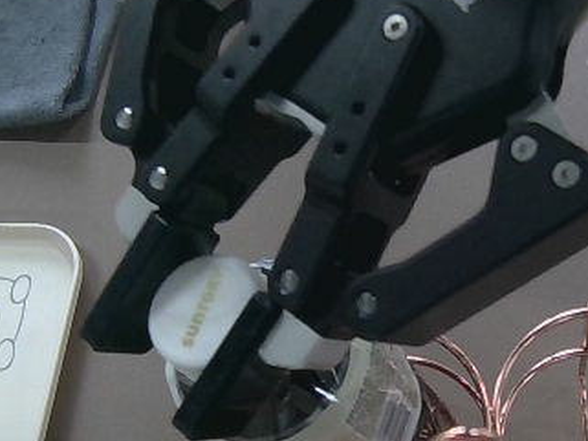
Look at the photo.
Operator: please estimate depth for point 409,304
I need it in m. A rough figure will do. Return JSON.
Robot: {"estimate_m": 0.16}
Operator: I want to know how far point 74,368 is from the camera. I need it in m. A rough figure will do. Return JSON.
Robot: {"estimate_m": 0.50}
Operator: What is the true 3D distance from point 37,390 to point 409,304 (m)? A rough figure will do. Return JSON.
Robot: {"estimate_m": 0.39}
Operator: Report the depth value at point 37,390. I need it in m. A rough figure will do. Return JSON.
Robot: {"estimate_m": 0.50}
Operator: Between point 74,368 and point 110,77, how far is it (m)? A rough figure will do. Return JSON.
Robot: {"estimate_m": 0.33}
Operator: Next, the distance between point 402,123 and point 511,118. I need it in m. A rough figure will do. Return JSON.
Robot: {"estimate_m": 0.02}
